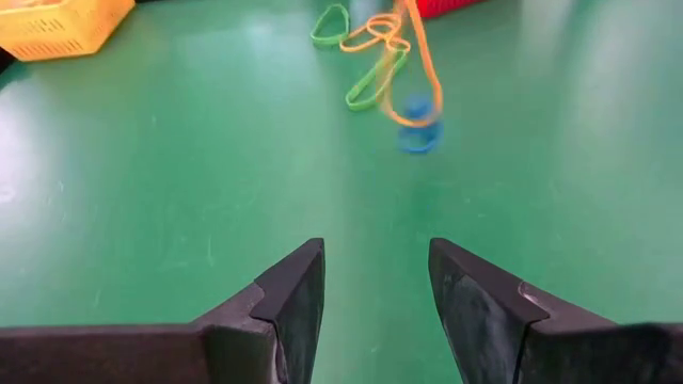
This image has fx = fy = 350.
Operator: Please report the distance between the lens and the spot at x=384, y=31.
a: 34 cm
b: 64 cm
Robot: a
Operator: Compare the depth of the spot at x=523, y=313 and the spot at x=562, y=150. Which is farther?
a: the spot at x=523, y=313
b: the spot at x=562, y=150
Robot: b
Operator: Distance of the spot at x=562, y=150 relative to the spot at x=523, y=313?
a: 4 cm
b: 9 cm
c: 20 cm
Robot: c
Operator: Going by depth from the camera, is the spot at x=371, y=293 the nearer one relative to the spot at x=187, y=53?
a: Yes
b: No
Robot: a
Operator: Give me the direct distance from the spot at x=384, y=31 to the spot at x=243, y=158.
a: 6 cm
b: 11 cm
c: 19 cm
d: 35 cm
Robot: c
